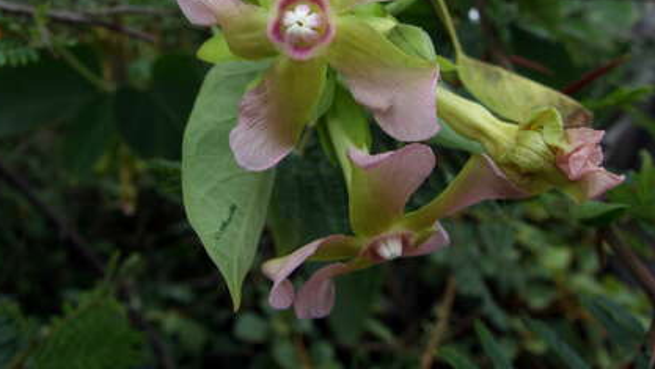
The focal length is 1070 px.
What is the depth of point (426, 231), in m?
0.149
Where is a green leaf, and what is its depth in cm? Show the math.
Pixel: (223, 179)
Endpoints: (217, 66), (236, 308)
Span in the image = sqrt((236 - 217)^2 + (308 - 66)^2) = 243 px
Actual span: about 3.4 cm
Depth = focal length * actual span / span in the image = 1070 * 3.4 / 243 = 15.0 cm
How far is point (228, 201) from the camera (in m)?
0.148
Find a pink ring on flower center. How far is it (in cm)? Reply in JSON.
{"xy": [302, 24], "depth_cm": 14.1}
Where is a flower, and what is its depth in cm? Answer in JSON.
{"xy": [322, 24], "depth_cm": 14.4}
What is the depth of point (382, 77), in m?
0.143
